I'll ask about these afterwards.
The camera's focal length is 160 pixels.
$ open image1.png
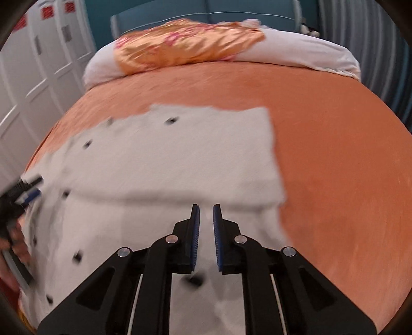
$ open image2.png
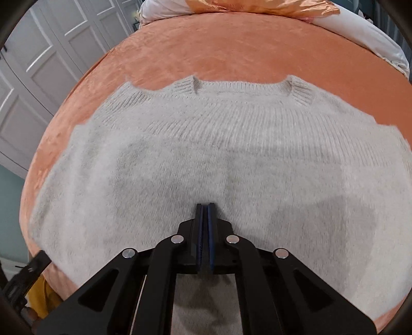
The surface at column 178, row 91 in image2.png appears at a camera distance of 19 centimeters.
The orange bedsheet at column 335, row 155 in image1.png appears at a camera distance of 20 centimeters.
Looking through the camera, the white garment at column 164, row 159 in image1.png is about 22 centimeters away.
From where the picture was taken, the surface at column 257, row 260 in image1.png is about 6 centimeters away.
